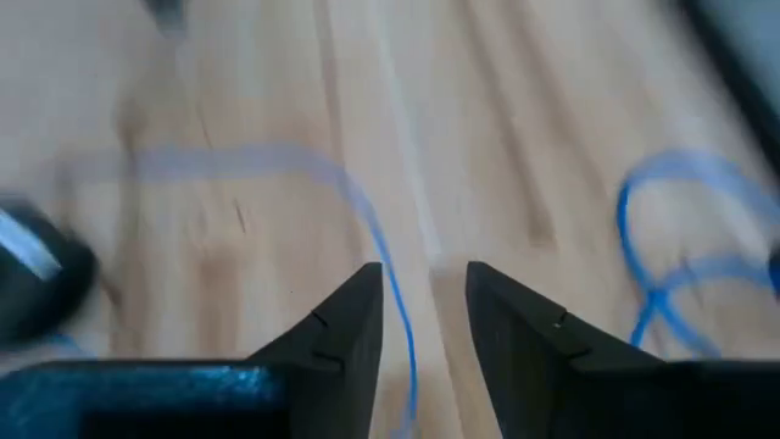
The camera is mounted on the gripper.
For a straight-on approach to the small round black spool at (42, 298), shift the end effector 179 mm left and 47 mm down.
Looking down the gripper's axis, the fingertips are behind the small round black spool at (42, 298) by 67 mm.
